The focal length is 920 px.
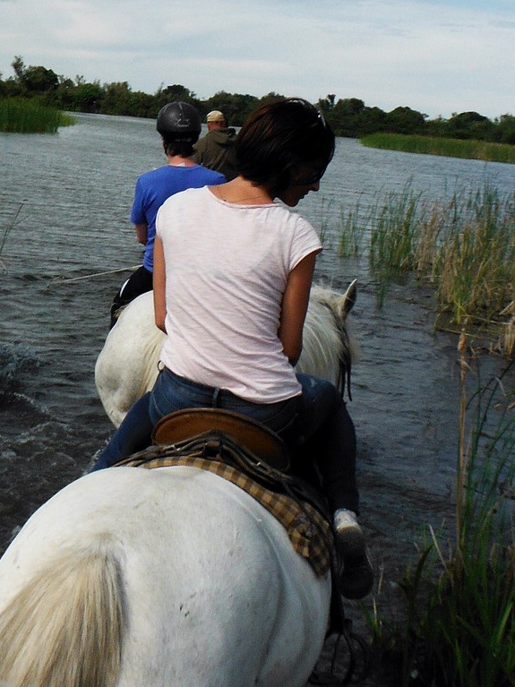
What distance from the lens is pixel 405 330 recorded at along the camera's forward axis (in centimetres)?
1178

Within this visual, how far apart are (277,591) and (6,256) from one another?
12196mm

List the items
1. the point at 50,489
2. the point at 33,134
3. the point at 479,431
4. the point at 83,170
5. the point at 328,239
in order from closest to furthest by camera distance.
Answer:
1. the point at 479,431
2. the point at 50,489
3. the point at 328,239
4. the point at 83,170
5. the point at 33,134

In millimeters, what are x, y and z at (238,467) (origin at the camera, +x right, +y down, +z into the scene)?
(-55, 340, 2576)

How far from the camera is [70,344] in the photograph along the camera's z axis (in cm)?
939

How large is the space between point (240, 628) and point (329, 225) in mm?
18450

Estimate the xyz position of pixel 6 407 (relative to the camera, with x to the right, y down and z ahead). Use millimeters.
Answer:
(-1994, 506, 7208)

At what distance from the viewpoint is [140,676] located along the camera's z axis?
1898 mm

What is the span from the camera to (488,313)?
1198 centimetres

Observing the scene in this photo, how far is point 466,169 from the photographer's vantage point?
56998mm

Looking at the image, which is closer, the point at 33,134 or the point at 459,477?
the point at 459,477

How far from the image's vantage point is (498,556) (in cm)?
440

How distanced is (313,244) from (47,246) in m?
12.7

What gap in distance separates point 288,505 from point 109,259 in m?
12.4

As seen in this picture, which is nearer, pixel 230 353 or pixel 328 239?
pixel 230 353

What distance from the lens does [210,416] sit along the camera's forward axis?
109 inches

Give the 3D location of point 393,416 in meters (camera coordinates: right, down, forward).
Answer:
(1.21, 0.65, 8.36)

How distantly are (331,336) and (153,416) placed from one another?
239cm

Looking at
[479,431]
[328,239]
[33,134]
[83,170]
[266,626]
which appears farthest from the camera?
[33,134]

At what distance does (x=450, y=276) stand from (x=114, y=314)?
714 centimetres

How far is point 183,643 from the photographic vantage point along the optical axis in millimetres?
1949

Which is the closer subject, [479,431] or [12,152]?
[479,431]

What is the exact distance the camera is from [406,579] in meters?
4.37
